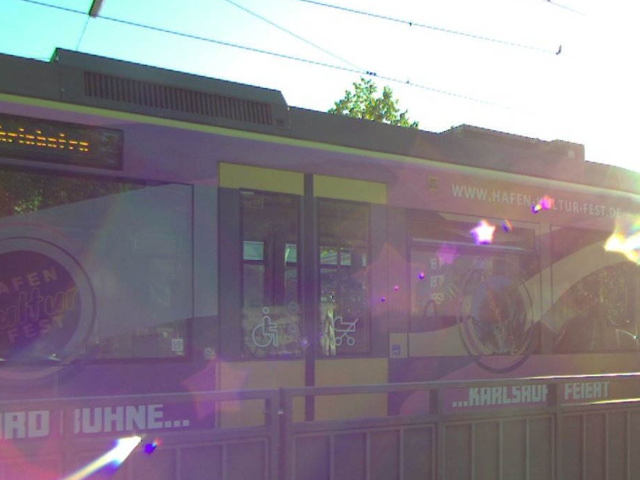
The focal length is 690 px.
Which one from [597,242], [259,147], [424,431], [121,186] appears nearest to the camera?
[121,186]

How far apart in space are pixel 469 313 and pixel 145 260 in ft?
9.91

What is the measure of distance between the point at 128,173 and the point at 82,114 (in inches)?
18.5

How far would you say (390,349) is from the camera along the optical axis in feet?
19.3

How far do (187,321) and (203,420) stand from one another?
27.7 inches

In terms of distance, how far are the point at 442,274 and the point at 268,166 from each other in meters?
1.86

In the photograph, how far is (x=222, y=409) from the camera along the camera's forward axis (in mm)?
5120

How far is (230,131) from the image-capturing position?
5.41 metres

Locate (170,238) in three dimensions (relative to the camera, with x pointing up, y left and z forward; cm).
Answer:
(1, 108, 508)

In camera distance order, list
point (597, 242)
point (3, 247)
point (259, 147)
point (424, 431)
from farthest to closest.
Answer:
point (597, 242), point (424, 431), point (259, 147), point (3, 247)

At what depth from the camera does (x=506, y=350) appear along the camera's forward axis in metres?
6.58

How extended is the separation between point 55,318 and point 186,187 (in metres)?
1.29

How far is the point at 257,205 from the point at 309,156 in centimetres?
221

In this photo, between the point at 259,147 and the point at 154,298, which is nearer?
the point at 154,298

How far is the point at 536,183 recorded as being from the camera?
7.01m

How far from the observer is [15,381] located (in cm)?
445

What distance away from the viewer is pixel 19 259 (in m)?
4.54

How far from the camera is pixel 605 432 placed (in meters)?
3.35

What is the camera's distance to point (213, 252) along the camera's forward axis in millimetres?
5177

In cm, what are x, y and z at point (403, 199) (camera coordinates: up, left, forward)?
(34, -74, 615)

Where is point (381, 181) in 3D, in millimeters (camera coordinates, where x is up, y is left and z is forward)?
(475, -535, 6038)

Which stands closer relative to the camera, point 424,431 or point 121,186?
point 121,186

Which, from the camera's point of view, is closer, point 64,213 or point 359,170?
point 64,213
